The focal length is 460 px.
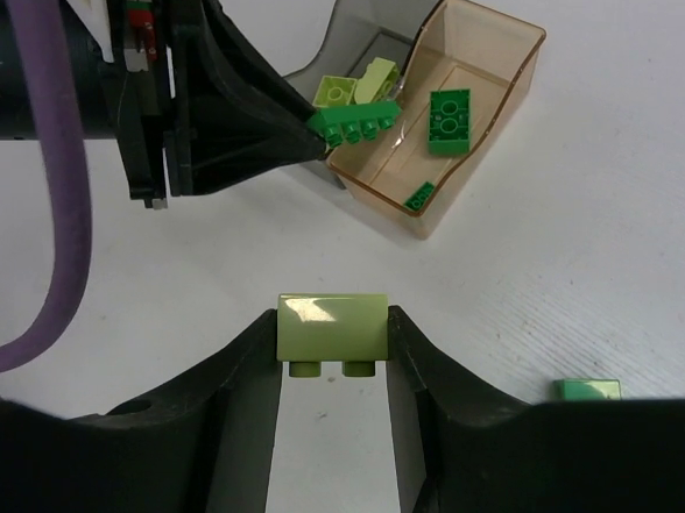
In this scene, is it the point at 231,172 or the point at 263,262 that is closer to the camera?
the point at 231,172

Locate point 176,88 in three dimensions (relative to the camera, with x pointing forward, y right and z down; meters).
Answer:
(0.172, -0.062, -0.062)

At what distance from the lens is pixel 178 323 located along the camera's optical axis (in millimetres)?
392

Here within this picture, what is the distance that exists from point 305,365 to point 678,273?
0.29 metres

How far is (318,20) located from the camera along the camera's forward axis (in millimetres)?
441

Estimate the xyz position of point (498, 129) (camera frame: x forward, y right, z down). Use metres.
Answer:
(0.345, 0.118, -0.096)

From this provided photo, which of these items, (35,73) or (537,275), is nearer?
(35,73)

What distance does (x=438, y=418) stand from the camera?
6.5 centimetres

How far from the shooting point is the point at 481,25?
336mm

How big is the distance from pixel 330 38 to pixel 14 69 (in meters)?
0.27

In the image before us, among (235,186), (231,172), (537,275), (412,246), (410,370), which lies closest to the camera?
(410,370)

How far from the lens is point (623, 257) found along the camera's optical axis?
315 mm

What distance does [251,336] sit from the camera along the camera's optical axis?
114 mm

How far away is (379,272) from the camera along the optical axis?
358 mm

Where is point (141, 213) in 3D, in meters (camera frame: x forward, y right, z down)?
(0.434, -0.188, -0.040)

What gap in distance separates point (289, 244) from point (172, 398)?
0.31m

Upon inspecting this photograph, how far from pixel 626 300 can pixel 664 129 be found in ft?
0.44

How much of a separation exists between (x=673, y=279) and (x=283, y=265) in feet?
0.93

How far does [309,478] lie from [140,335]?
0.19 metres

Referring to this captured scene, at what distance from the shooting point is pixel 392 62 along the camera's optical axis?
36.5 centimetres

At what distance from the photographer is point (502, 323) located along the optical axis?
0.32 m

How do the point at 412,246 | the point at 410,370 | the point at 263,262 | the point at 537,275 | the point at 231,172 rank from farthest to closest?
1. the point at 263,262
2. the point at 412,246
3. the point at 537,275
4. the point at 231,172
5. the point at 410,370

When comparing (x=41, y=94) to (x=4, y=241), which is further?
(x=4, y=241)
